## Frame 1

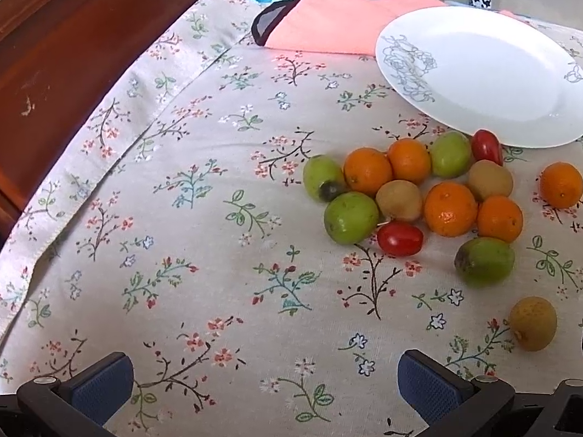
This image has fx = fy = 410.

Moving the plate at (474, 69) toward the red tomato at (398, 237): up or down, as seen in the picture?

down

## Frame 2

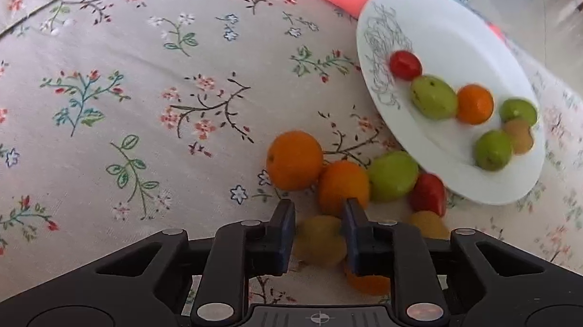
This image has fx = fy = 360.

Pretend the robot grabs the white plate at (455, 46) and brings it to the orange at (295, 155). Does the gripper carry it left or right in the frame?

left

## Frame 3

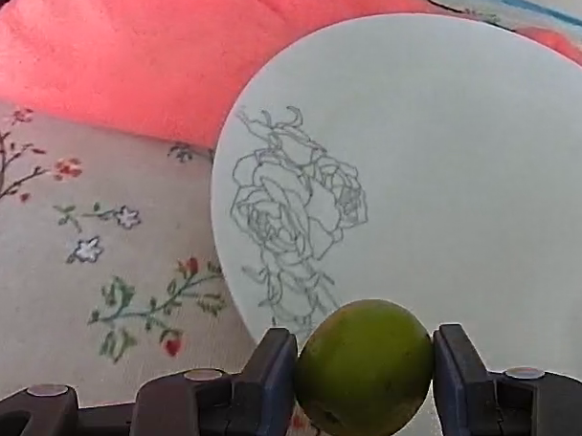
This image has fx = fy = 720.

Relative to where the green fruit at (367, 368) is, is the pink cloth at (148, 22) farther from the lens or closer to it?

farther

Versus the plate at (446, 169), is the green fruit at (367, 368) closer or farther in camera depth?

closer

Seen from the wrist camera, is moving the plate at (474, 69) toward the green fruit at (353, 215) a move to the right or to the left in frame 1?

left

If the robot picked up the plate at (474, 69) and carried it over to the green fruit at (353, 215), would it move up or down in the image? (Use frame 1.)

down

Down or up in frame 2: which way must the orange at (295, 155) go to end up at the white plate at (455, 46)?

up

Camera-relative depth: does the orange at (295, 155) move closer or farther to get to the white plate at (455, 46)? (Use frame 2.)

farther

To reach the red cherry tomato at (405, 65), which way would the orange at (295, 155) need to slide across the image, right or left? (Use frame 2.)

right

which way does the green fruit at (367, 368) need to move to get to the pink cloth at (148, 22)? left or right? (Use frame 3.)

left

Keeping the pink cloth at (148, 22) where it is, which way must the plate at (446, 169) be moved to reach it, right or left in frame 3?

left

